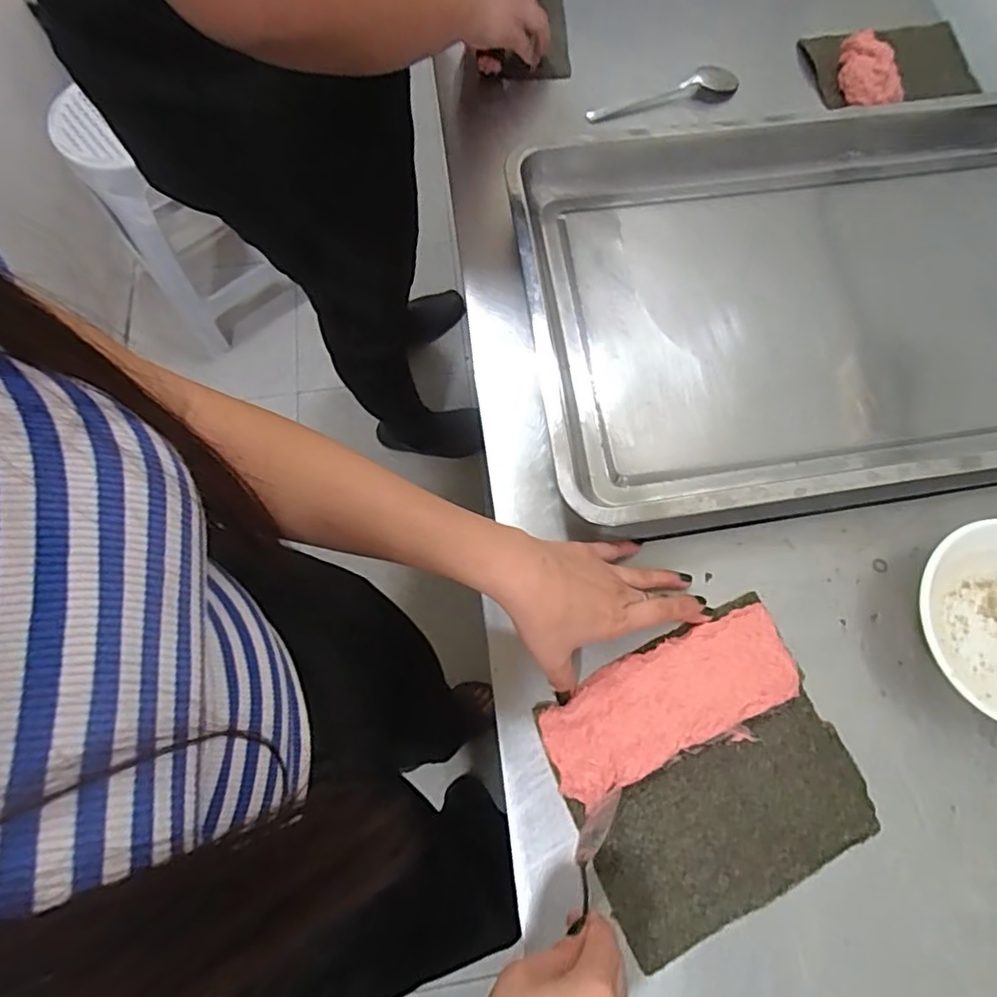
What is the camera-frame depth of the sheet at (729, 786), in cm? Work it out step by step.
Edges: (628, 653), (774, 902)
True size across the view ~ 20.3 cm
Size in the image = sqrt((774 - 628)**2 + (902 - 653)**2) = 289 px
Focal length ~ 610 px
Distance = focal length * true size / size in the image = 610 * 20.3 / 289 = 42.8 cm
